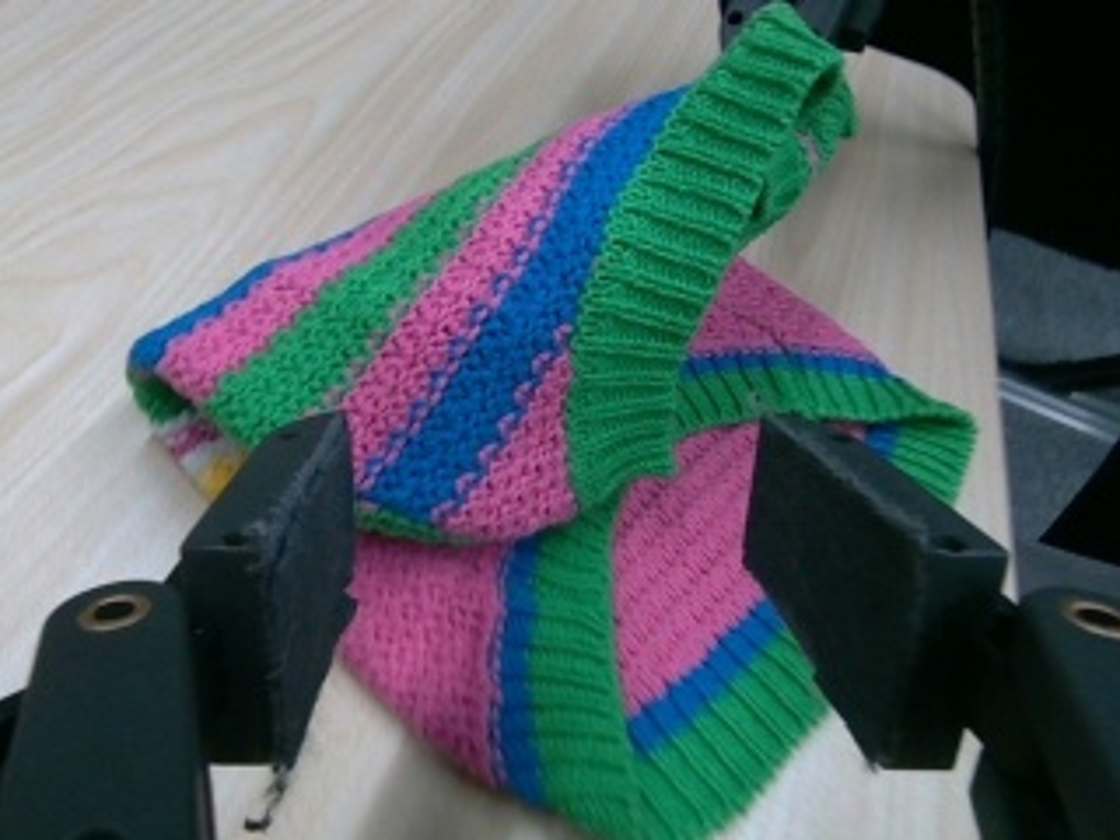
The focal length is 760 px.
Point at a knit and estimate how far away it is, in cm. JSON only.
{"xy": [544, 341], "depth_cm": 13.7}
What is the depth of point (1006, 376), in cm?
123.0
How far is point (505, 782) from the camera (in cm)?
12.9
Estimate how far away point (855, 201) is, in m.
0.274
